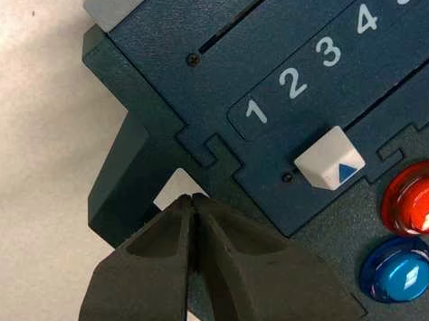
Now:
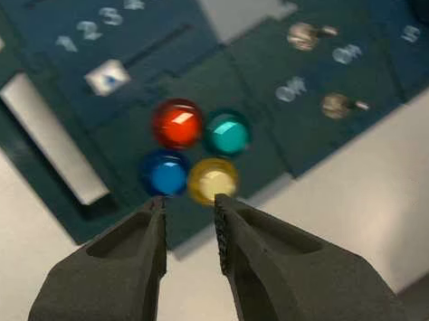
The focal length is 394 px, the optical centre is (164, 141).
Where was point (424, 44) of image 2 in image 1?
out of view
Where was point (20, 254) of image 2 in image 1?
[67, 292]
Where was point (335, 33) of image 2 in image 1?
out of view
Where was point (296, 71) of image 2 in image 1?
out of view
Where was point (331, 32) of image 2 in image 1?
out of view
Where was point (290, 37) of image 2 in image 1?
out of view
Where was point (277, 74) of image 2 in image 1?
out of view
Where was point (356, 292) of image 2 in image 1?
on the gripper
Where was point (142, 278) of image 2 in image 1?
on the gripper
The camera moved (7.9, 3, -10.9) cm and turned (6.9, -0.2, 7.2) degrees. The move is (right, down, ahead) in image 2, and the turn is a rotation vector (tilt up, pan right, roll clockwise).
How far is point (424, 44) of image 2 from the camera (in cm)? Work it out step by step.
Match in image 1: out of view, so can't triangulate
Estimated depth ≈ 27.9 cm
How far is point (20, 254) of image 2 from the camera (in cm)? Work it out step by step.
Match in image 1: (67, 292)
Lens distortion: small
Corrected for the turn = (67, 292) rotated by (-6.9, 0.2, -7.2) degrees = (87, 361)
Parallax in y = 361 - 254 = 107 px
Pixels from centre = 361 - 141 = 220 px
Depth = (focal length × move down - pixels from centre × move ahead) / parallax = (394 × 3 - 220 × (-10.9)) / 107 = (1182 - (-2398)) / 107 = 3580 / 107 = 33.5 cm
